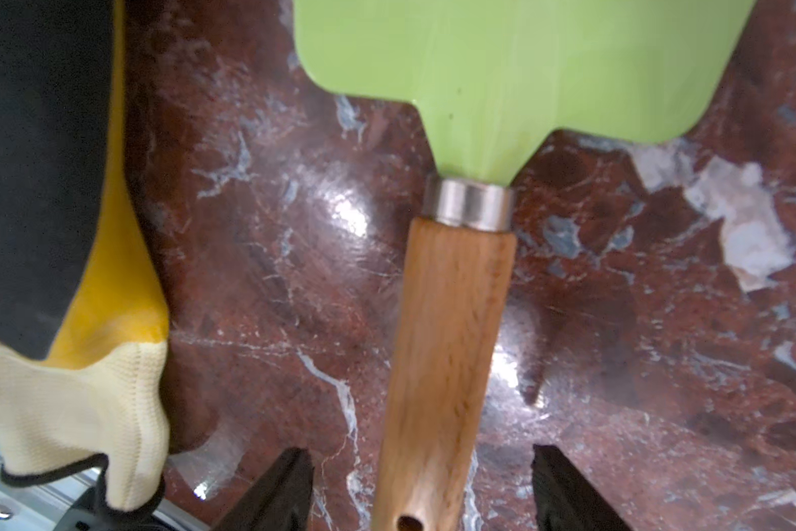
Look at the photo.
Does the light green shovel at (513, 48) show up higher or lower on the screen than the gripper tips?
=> Higher.
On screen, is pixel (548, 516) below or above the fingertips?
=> Below.
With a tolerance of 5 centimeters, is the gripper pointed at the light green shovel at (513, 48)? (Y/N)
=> N.
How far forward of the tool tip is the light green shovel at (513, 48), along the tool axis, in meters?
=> 0.009 meters.
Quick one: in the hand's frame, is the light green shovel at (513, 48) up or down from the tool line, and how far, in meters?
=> Up: 0.094 meters.
